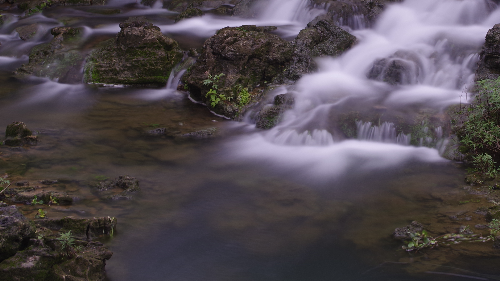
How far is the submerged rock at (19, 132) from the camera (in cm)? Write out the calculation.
Endpoints: (4, 139), (37, 139)
Real size ≈ 19.4 cm
Size in the image = 37 - 4 = 33 px
Focal length ≈ 2060 px
Distance from the camera = focal length · real size / size in the image = 2060 · 19.4 / 33 = 1211.0 cm
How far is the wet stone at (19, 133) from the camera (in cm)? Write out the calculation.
Endpoints: (4, 140), (37, 140)
Real size ≈ 19.6 cm
Size in the image = 37 - 4 = 33 px
Distance from the camera = focal length · real size / size in the image = 2060 · 19.6 / 33 = 1223.5 cm
